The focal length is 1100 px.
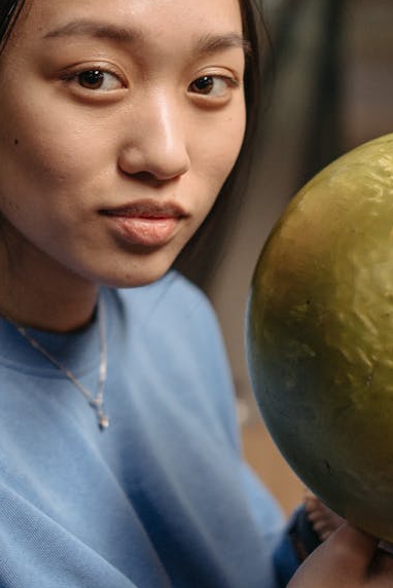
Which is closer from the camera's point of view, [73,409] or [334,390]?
[334,390]

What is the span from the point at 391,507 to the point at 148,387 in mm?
293

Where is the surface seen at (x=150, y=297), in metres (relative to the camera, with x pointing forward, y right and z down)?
(1.04, -0.04, 0.00)

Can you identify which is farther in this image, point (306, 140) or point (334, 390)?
point (306, 140)

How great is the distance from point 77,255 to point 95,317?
15 centimetres

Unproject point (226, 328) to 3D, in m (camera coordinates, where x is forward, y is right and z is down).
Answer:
(3.15, 0.09, 0.10)

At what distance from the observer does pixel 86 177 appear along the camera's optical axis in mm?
716

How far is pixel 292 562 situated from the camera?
1.01m

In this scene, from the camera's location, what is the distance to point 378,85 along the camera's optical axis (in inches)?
257

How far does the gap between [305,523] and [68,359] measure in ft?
0.97

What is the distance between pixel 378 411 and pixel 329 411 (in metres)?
0.04

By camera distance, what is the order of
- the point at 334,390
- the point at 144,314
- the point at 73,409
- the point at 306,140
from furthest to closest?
the point at 306,140, the point at 144,314, the point at 73,409, the point at 334,390

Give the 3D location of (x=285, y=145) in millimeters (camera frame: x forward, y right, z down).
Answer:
(5102, 415, -692)

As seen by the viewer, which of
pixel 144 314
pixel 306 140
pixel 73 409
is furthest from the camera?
pixel 306 140

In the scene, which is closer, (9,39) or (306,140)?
(9,39)

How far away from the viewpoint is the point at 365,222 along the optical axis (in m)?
0.69

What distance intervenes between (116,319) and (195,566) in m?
0.21

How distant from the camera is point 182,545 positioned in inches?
34.7

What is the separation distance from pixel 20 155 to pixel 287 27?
7.82 metres

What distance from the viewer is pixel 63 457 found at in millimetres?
795

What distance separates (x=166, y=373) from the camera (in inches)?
38.6

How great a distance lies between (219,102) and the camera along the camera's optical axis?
0.77 metres

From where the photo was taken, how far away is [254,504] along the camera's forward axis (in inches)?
42.2
